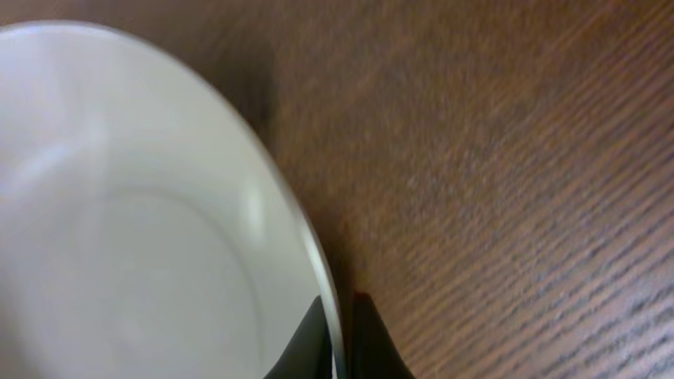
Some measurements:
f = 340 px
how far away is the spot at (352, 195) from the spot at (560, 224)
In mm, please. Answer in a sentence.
I'd say 65 millimetres.
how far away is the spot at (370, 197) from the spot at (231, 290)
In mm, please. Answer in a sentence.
I'd say 64 millimetres.
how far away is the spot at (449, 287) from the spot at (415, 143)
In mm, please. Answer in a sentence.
I'd say 48 millimetres.
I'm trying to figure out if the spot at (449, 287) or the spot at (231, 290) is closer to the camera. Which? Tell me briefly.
The spot at (449, 287), I think.
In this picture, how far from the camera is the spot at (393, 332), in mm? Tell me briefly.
111 millimetres from the camera.
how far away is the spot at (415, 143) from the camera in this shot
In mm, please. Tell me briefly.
About 116 millimetres from the camera.
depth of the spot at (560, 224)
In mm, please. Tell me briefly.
Close to 102 millimetres.
